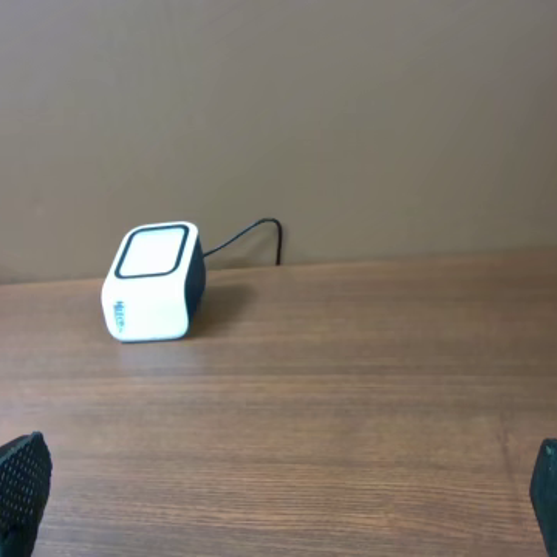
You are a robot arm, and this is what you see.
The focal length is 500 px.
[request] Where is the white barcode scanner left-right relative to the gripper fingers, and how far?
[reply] 5.4 inches left
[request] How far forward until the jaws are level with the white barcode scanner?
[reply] Approximately 15.1 inches
